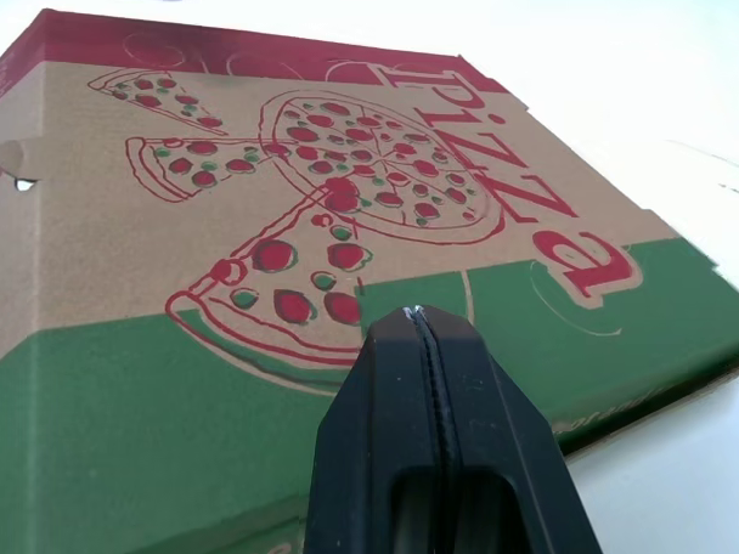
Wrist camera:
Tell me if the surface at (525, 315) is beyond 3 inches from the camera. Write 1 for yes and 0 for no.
1
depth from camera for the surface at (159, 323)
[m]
0.101
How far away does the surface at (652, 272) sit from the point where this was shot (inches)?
6.3
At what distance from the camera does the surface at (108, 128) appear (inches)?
5.7
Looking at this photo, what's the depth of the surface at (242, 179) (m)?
0.143
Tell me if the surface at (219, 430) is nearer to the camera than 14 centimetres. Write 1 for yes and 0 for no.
1
